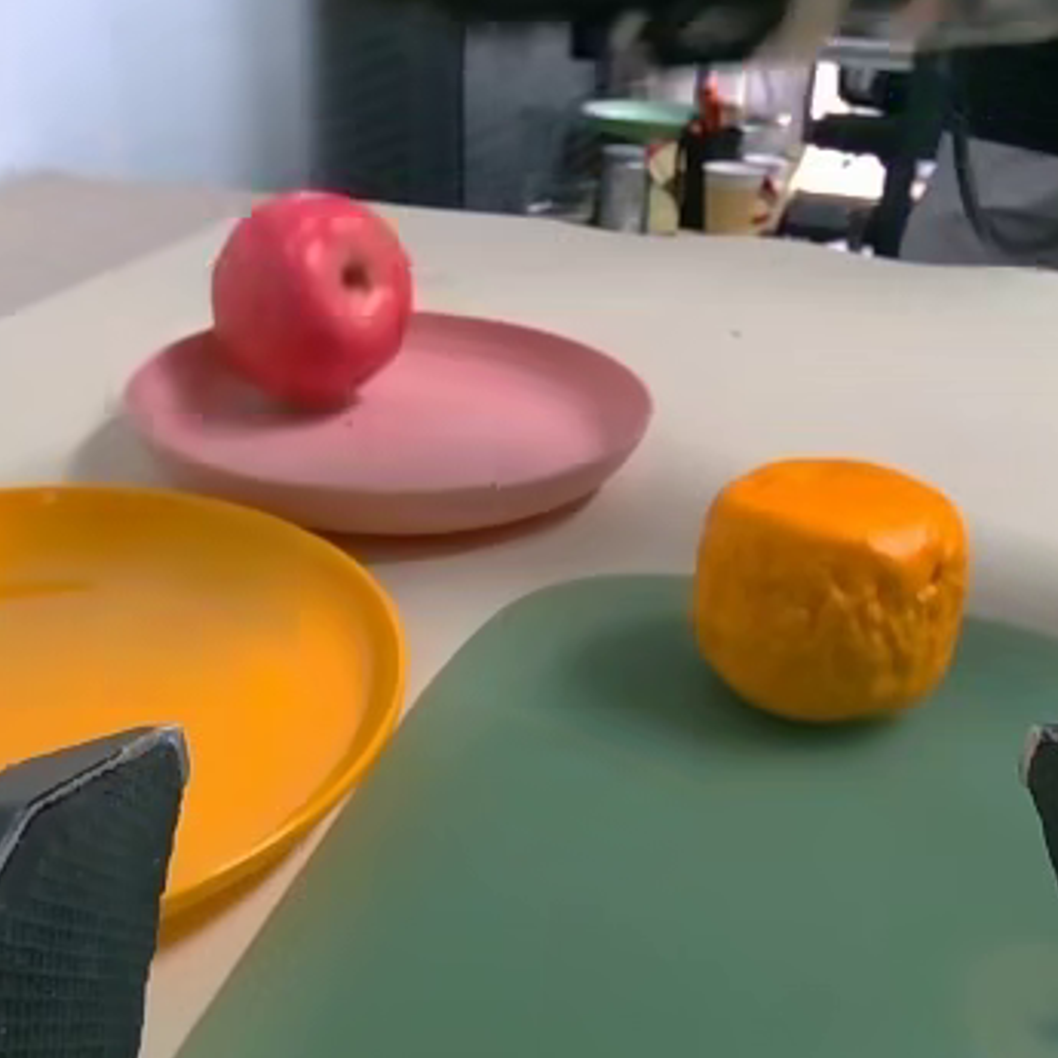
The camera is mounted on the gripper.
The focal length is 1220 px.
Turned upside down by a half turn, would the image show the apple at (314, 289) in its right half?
yes

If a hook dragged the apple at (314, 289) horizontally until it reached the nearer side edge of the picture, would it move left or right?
left

